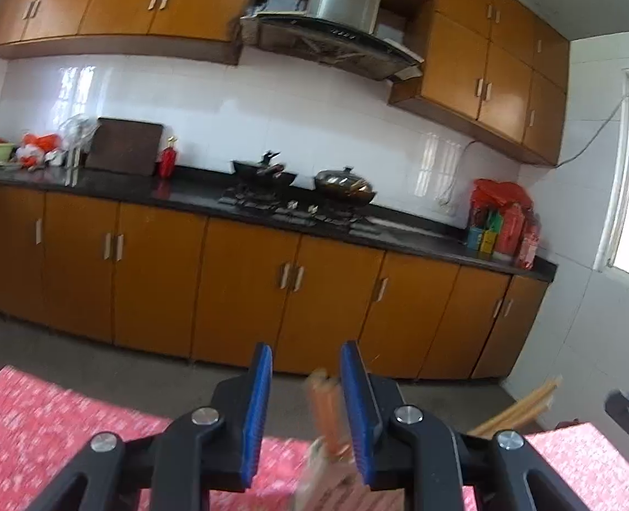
closer to camera (the spot at <107, 405> vs the spot at <234, 181>): spot at <107, 405>
the spot at <204, 305> distance to camera (centimetres): 138
the spot at <506, 59> z-depth (centimetres): 149
the spot at <155, 339> or the spot at <259, 155> farther away: spot at <259, 155>
Euclidean the spot at <506, 59>–the spot at <155, 339> (centimetres): 239
distance from camera to the spot at <83, 280> (centimetres): 124
true distance the spot at <204, 305> to the spot at <234, 181> (centimetres): 73
